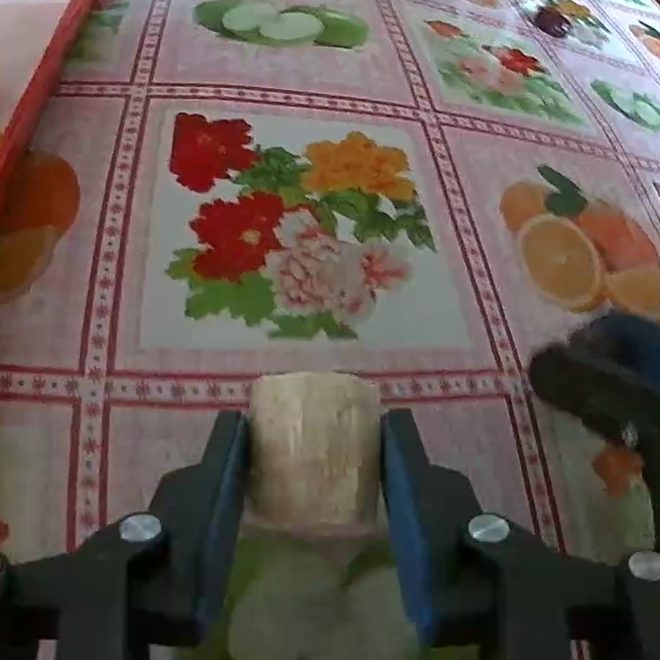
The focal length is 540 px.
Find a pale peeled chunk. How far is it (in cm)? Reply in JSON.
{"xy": [316, 435], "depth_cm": 10.6}
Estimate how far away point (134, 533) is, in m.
0.075
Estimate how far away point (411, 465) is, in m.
0.096
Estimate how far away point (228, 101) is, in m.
0.198
